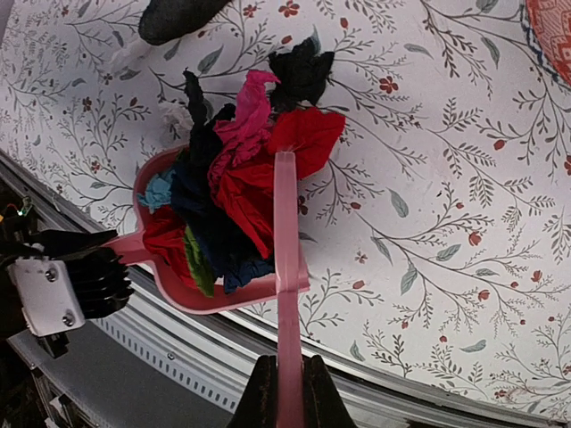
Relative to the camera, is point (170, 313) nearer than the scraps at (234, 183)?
no
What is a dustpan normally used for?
It is used to collect dirt and debris swept up from a surface.
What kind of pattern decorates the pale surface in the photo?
Leafy floral pattern
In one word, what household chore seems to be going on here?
Cleaning
